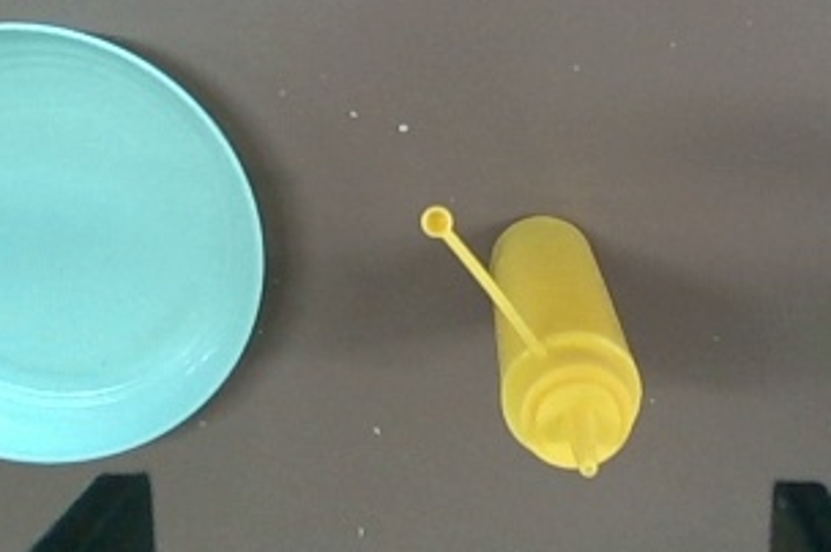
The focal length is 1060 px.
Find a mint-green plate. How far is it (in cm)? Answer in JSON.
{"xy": [28, 225], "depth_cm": 47.1}
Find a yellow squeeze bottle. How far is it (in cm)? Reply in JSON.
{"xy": [569, 375], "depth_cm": 34.3}
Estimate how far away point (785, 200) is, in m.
0.49
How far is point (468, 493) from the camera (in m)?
0.51
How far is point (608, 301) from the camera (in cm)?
40.7
